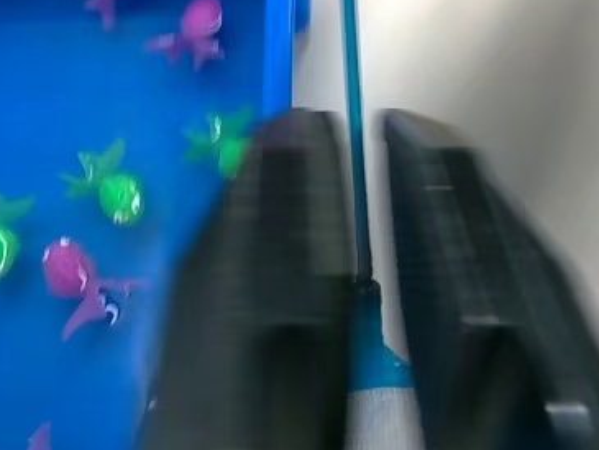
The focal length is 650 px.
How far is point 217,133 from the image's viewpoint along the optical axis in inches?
9.11

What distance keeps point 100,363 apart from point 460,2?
0.202m

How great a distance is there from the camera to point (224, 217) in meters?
0.069

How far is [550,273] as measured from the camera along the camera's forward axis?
0.066 metres

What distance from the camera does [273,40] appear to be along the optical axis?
177 mm

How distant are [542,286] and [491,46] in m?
0.220

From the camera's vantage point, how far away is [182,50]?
0.826ft

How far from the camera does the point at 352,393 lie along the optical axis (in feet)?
0.218

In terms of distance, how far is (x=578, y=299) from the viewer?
0.066m

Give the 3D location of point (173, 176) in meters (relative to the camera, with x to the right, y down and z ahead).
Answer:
(-0.045, -0.017, 0.229)

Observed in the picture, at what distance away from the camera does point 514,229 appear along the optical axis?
68mm

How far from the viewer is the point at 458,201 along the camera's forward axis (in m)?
0.069

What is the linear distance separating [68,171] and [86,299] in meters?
0.051

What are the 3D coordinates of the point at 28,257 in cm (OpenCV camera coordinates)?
(-9.3, 1.1, 22.4)

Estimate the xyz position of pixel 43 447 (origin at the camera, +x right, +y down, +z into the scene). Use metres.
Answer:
(-0.072, 0.062, 0.190)
